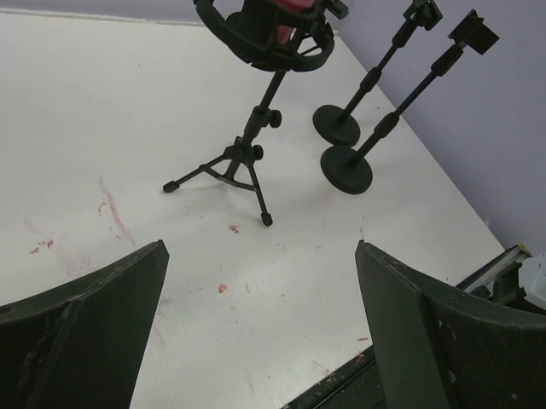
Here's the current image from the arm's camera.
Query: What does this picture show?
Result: A view from above of a white table with reddish marks, holding a small black tripod with a ring-shaped holder and two black stands with round bases, with dark gripper fingers in the foreground.
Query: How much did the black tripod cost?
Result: The photo doesn't show its price, so I can't tell.
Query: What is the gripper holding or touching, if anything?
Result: Nothing, it looks empty.
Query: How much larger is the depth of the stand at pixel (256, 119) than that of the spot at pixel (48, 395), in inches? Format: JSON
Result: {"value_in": 12.5}
